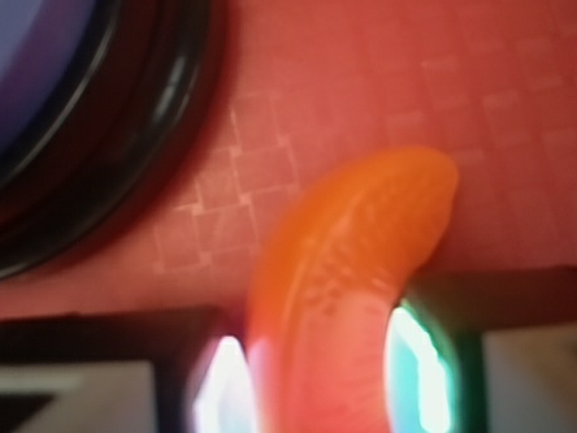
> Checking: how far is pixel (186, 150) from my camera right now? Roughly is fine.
about 3 inches
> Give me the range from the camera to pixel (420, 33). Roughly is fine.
about 3 inches
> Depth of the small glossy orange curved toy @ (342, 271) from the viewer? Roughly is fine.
about 2 inches
